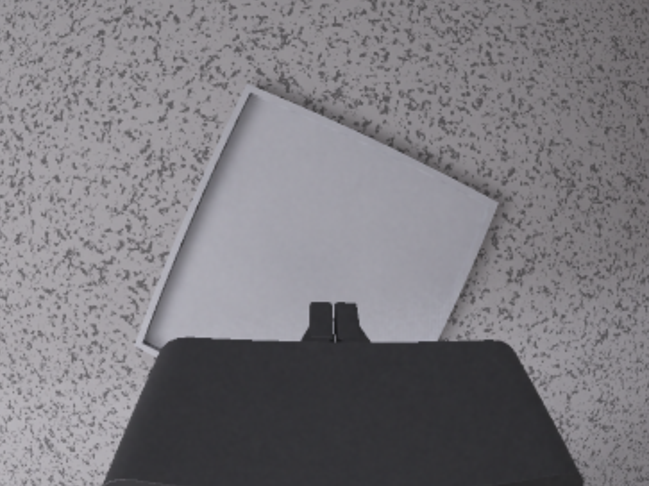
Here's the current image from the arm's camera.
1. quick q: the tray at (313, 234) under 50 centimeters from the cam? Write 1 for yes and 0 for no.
1
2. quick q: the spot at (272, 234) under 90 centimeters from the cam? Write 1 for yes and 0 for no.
1
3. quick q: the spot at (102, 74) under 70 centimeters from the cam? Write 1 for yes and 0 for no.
1
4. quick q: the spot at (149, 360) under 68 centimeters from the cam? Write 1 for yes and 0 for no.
1
